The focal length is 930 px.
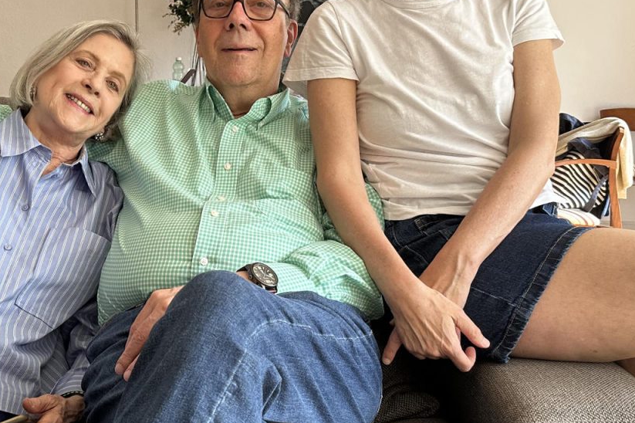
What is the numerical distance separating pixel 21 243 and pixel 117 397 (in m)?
0.40

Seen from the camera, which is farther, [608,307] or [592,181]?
[592,181]

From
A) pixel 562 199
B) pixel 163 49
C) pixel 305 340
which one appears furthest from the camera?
pixel 163 49

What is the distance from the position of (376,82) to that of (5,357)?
31.2 inches

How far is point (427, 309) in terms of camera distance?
142 centimetres

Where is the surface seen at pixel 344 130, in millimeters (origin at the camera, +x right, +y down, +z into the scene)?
(46, -142, 1620)

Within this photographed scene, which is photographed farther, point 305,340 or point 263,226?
point 263,226

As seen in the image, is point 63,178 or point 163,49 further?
point 163,49

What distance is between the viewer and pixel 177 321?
1.15 metres

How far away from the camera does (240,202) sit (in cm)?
160

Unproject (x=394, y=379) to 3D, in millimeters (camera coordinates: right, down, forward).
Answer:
(125, 275, 1551)

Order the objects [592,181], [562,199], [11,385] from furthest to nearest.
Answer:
[592,181], [562,199], [11,385]

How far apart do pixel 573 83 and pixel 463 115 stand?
421 cm

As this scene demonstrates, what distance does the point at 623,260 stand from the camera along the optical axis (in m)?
1.46

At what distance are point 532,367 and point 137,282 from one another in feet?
2.07

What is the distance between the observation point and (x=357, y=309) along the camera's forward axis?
1510mm

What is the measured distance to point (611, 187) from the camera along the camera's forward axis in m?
3.41

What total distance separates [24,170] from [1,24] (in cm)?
408

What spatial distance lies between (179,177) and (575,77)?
174 inches

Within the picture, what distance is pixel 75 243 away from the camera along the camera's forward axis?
1.59 meters

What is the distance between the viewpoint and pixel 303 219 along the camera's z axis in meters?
1.62

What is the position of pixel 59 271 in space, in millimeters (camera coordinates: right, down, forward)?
(-446, 104, 1567)

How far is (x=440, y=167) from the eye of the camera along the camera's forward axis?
163cm
